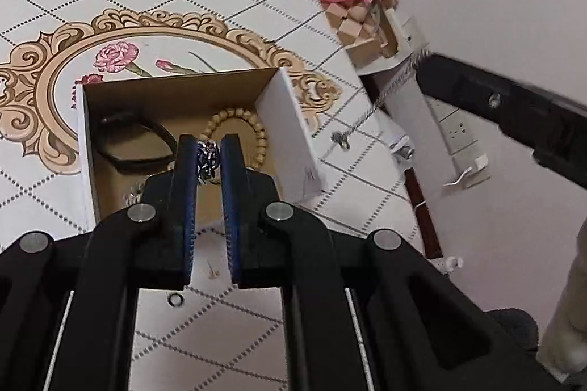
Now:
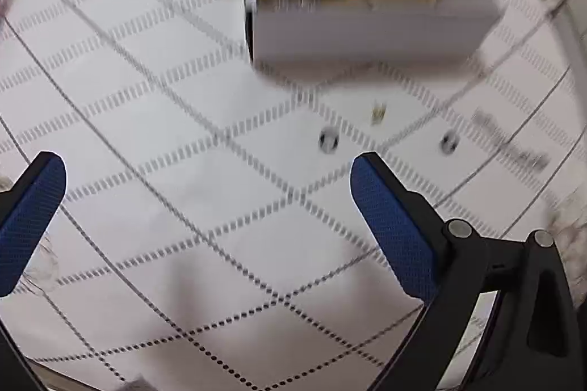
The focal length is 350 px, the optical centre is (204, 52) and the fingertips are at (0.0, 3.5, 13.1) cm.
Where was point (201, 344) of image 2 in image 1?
out of view
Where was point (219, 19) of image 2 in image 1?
[60, 199]
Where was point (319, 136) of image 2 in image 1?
[167, 295]
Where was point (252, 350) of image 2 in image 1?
out of view
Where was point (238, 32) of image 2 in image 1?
[79, 213]
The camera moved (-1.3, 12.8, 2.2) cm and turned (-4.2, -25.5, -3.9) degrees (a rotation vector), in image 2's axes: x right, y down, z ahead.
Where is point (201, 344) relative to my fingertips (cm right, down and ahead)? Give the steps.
Match in image 1: out of view, so can't triangulate
Estimated depth ≈ 16.0 cm
Right of the camera ≈ -0.2 cm
Down from the camera ≈ 18.1 cm
From the fingertips = (right, down, depth) − fingertips = (-0.2, 18.1, 16.0) − (0.0, 3.5, 13.1) = (-0.2, 14.6, 2.9) cm
Would closing now pinch that exact spot? no
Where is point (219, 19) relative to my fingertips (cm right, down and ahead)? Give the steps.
Match in image 1: (60, 199)
Lens distortion: too large to triangulate
Estimated depth ≈ 28.2 cm
Right of the camera = (x − centre x) × depth / focal length = (219 − 204) × 28.2 / 350 = 1.2 cm
Down from the camera = (y − centre y) × depth / focal length = (19 − 52) × 28.2 / 350 = -2.7 cm
From the fingertips = (right, down, depth) − fingertips = (1.2, -2.7, 28.2) − (0.0, 3.5, 13.1) = (1.2, -6.2, 15.1) cm
Would closing now pinch that exact spot? no
